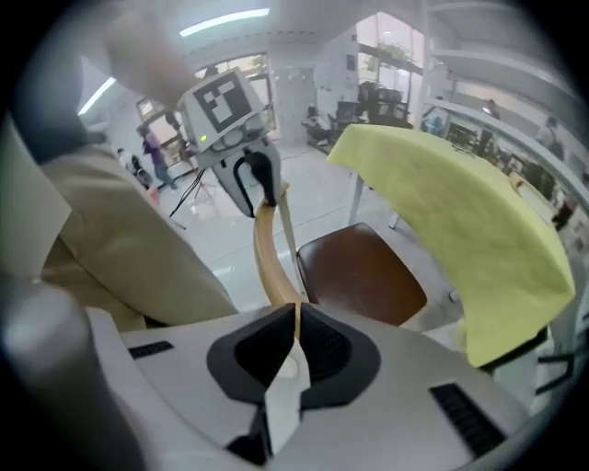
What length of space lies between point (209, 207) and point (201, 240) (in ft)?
2.00

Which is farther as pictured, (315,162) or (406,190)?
(315,162)

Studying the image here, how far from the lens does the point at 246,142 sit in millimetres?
166

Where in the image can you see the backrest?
(266, 252)

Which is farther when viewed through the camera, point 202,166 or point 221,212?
point 221,212

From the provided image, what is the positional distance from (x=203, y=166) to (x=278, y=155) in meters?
0.12

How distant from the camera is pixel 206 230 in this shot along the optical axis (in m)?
1.42

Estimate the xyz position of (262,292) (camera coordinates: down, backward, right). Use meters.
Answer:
(0.412, -0.941, -0.249)

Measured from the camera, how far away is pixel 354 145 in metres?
0.49

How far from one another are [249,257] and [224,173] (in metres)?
1.05

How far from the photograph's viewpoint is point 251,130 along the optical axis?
0.509 ft

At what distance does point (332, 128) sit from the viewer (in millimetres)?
2608

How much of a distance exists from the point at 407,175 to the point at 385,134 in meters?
0.16

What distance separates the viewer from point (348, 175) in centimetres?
195.0

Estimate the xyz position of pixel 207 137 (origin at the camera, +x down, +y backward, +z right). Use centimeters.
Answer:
(-10.8, -11.8, -9.8)

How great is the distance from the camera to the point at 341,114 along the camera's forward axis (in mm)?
3104

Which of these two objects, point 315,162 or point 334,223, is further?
point 315,162

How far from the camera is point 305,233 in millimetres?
1292
